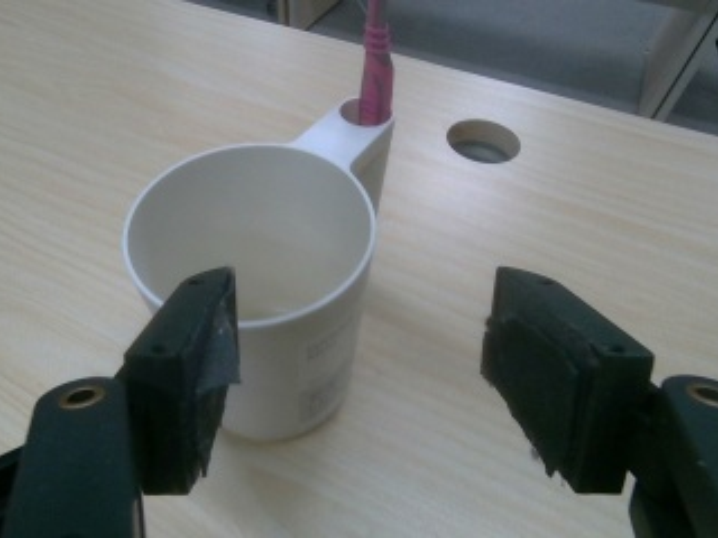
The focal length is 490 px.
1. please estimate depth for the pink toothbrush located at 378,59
About 16.2 cm
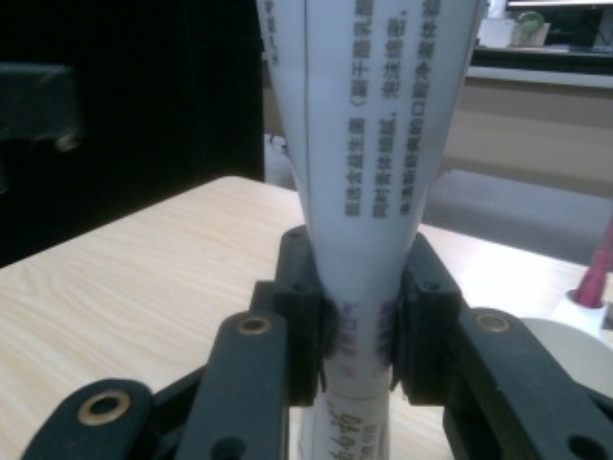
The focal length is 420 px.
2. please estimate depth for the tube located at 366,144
About 5.7 cm
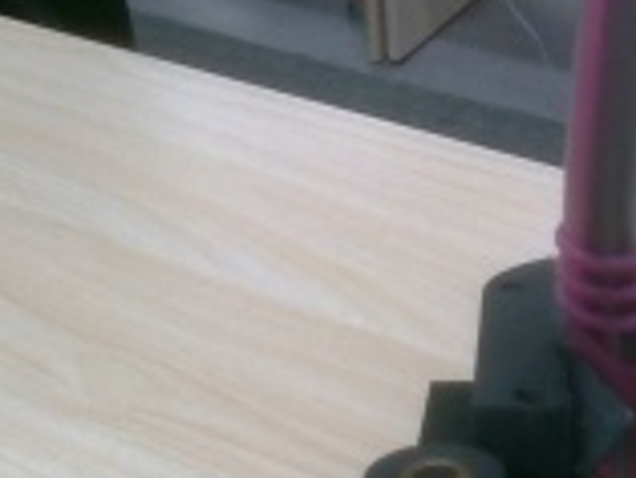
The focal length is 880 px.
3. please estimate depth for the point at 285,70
About 173.0 cm
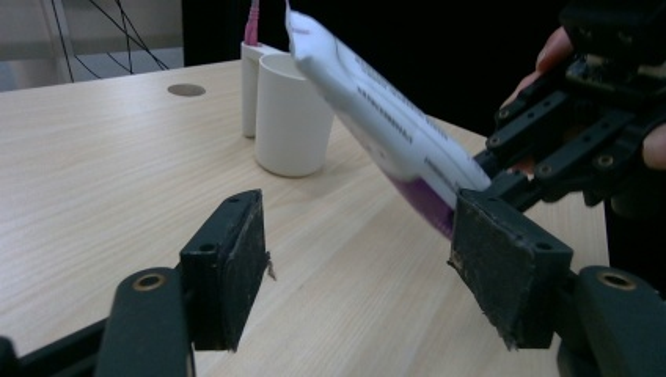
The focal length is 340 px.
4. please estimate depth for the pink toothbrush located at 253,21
About 31.5 cm
